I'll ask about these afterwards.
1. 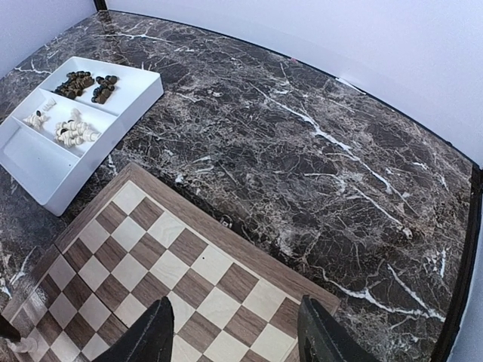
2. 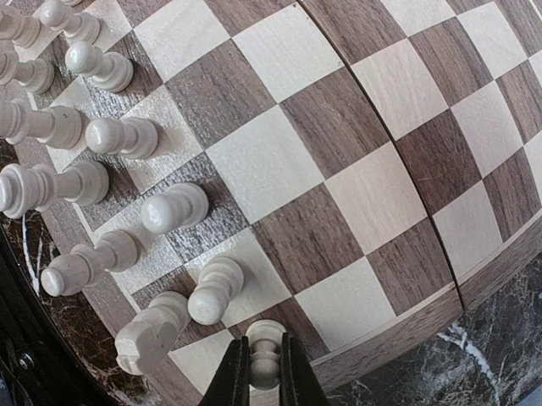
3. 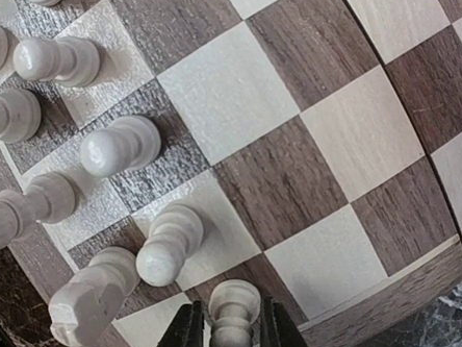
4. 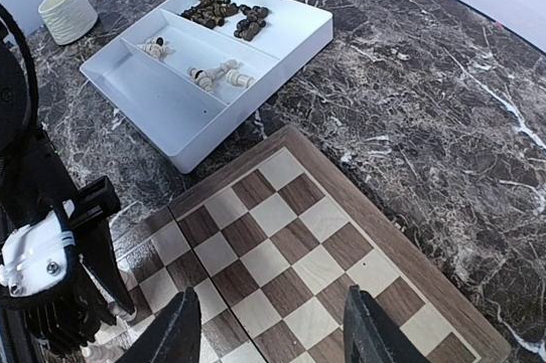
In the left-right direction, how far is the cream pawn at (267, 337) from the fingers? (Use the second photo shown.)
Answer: 0.1 centimetres to the right
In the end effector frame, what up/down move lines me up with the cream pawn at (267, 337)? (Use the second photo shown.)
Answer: 0.7 centimetres up
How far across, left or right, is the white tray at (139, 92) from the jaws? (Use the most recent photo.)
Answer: 17.8 centimetres to the left
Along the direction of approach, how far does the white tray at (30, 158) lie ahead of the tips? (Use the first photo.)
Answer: 26.1 centimetres
